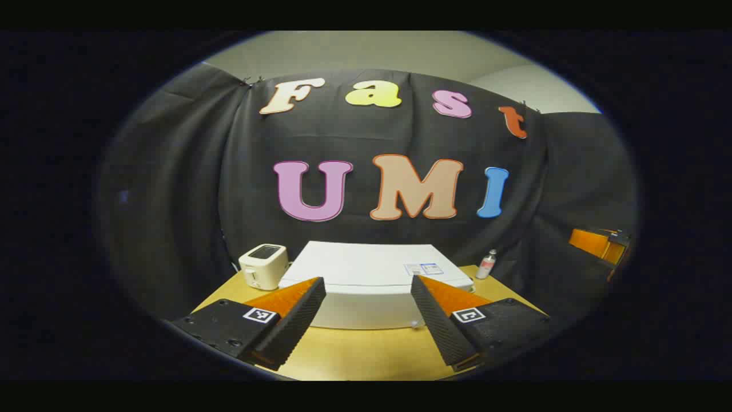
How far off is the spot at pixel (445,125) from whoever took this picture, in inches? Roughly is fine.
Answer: Its depth is about 25 in.
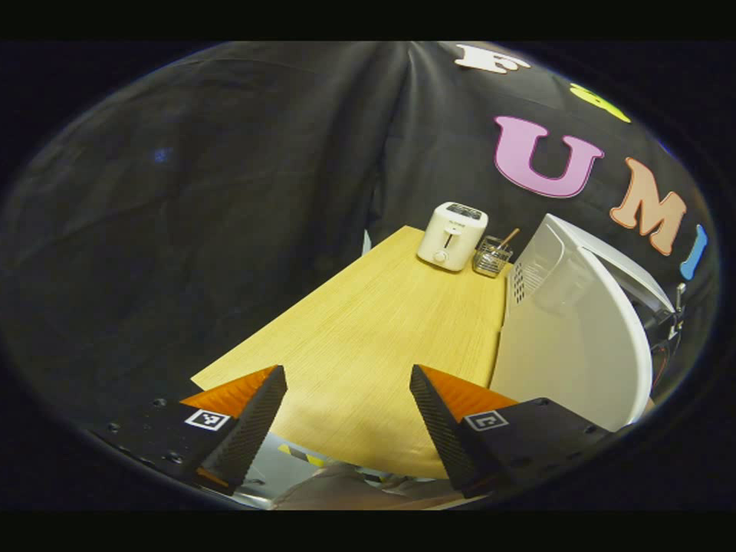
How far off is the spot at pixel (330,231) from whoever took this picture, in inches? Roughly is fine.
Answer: Its depth is about 28 in.
